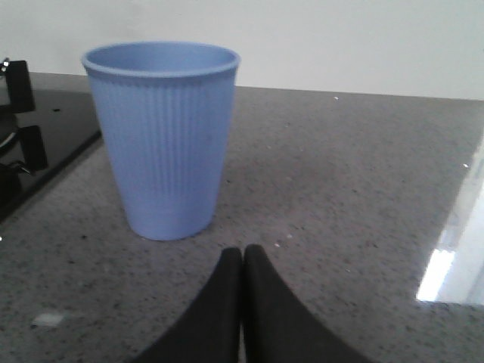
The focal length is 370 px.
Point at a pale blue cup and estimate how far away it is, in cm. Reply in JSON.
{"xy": [161, 135], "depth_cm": 19.0}
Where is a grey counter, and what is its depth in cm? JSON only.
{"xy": [339, 188], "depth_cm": 30.1}
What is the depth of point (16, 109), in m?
0.361
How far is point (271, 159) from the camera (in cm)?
34.0
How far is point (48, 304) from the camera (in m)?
0.184
